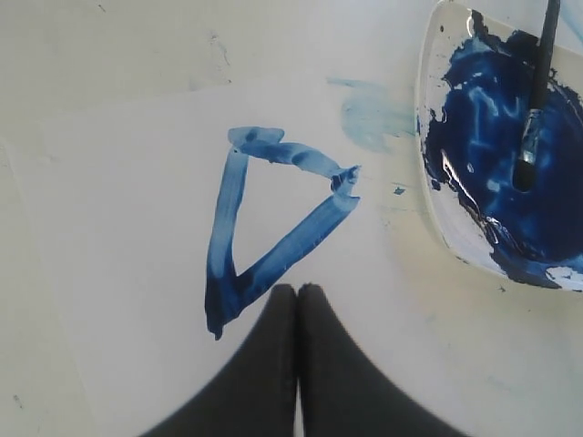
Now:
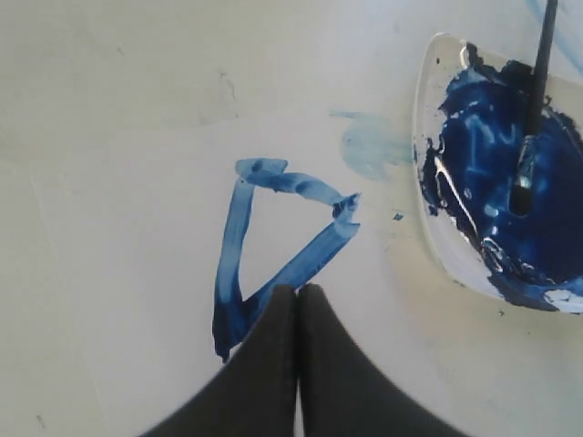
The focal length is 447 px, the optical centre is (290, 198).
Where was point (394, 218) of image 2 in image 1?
[395, 191]
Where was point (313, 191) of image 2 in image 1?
[311, 163]
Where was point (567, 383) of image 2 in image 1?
[567, 362]
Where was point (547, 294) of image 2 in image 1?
[548, 271]
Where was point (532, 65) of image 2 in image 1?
[538, 35]
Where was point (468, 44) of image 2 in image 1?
[474, 12]
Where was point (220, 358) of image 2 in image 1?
[213, 334]
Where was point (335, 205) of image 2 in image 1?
[334, 177]
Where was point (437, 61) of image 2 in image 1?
[441, 29]
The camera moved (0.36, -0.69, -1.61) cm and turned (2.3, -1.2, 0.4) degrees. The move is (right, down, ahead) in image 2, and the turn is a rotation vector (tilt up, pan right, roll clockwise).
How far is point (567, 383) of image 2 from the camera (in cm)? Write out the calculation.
Same point in image 1: (567, 362)
Lens distortion: small
Without the rotation = (567, 362) rotated by (-2.3, 1.2, -0.4) degrees = (586, 383)
Disparity in x = 586 - 567 = 19 px
Pixels from centre = 586 - 290 = 296 px
Depth = (focal length · move right - pixels from centre · move ahead) / disparity = (447 · 0.36 - 296 · (-1.61)) / 19 = (160.92 - (-476.56)) / 19 = 637.48 / 19 = 33.6 cm
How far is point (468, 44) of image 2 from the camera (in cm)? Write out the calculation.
Same point in image 1: (474, 12)
Lens distortion: small
Without the rotation = (474, 12) rotated by (-2.3, 1.2, -0.4) degrees = (481, 30)
Disparity in y = 30 - 44 = -14 px
Pixels from centre = 30 - 198 = -168 px
Depth = (focal length · move down - pixels from centre · move ahead) / disparity = (447 · (-0.69) - (-168) · (-1.61)) / (-14) = (-308.43 - 270.48) / (-14) = -578.91 / (-14) = 41.4 cm
